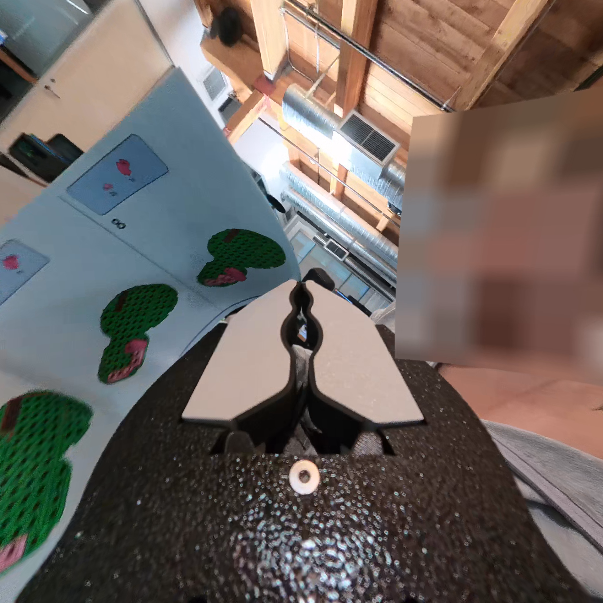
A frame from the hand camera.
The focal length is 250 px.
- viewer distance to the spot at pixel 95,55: 3.038 metres
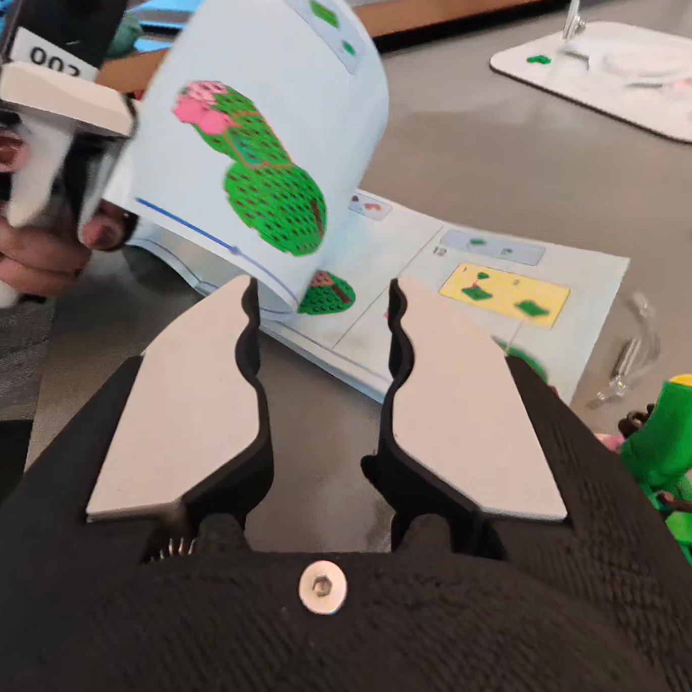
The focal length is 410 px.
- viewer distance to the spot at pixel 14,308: 1.258 metres
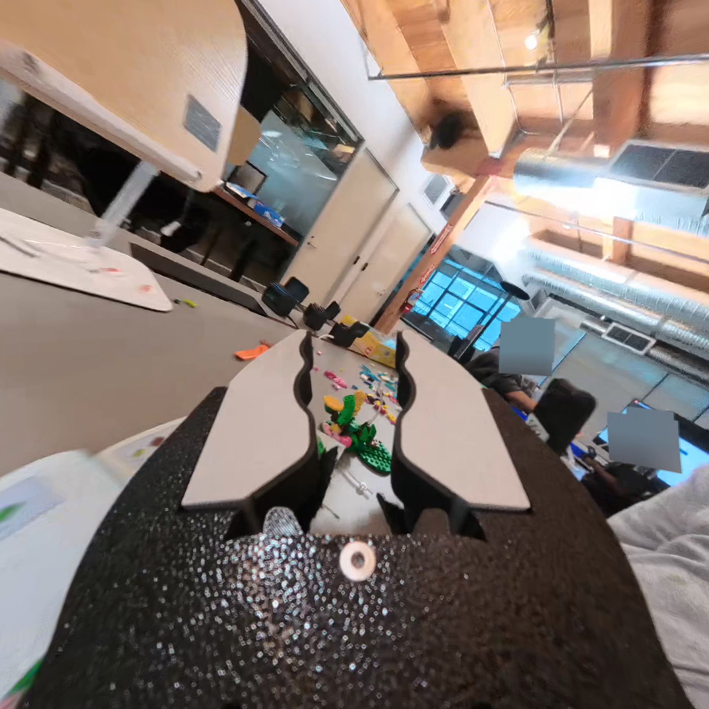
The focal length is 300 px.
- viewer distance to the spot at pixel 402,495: 0.076 metres
